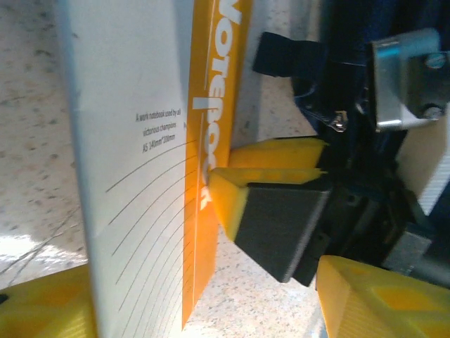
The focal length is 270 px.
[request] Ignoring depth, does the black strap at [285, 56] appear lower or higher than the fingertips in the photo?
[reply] higher
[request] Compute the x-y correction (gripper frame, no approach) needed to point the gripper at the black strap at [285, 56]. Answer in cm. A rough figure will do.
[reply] right: 3 cm; up: 6 cm
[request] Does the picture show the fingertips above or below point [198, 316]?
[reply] above
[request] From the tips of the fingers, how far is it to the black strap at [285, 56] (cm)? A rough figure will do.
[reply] 14 cm
